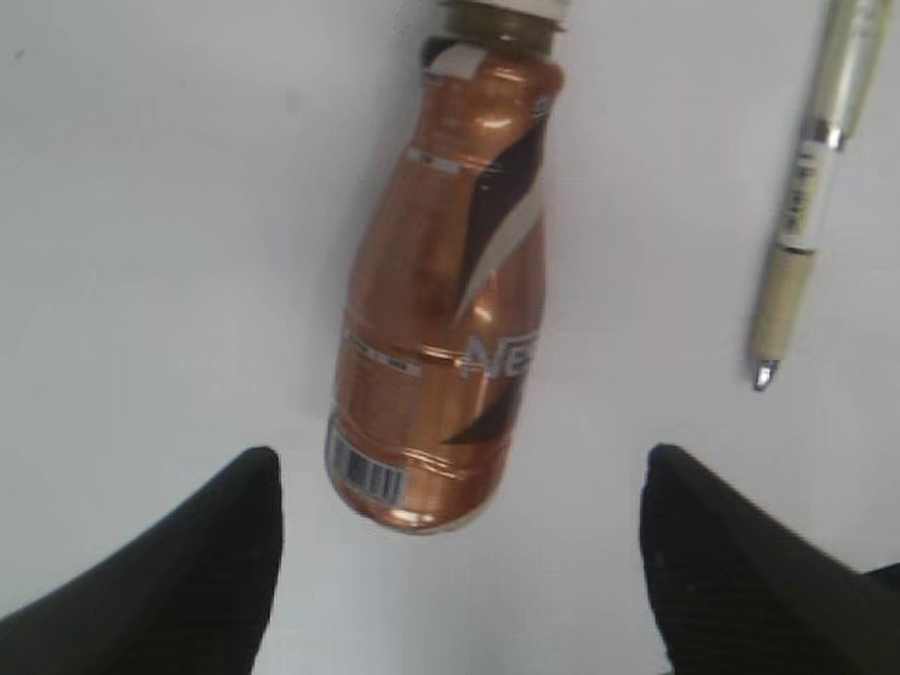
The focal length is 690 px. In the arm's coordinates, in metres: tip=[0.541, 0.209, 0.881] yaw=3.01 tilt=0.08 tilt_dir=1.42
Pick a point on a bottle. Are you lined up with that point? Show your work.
Bottle: at (445, 303)
Where the gripper would land: (462, 329)
Error right in the picture ≈ -0.004 m
Error up in the picture ≈ 0.008 m
Picture right, in the arm's axes = (cos(yaw), sin(yaw)) = (cos(3.01), sin(3.01)) = (-0.991, 0.131)
Picture up, in the arm's axes = (-sin(yaw), cos(yaw)) = (-0.131, -0.991)
Move = error right × picture right + error up × picture up = -0.004 × (-0.991, 0.131) + 0.008 × (-0.131, -0.991) = (0.003, -0.008) m
Goal = tip + move = (0.541, 0.209) + (0.003, -0.008) = (0.544, 0.201) m
Distance to move = √(0.003² + (-0.008)²) = 0.009 m
Lined up (within 0.02 m)? 0.009 < 0.02, so yes
